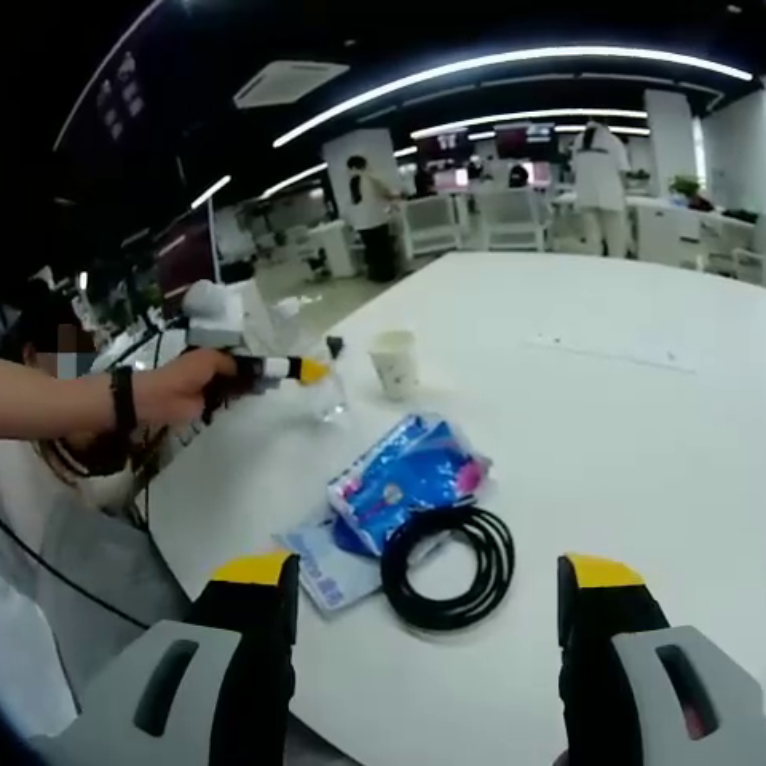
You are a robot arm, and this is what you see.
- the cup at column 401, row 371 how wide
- Around 5.3 cm.
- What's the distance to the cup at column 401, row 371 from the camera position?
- Around 44.8 cm.
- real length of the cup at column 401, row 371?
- Around 9.9 cm.
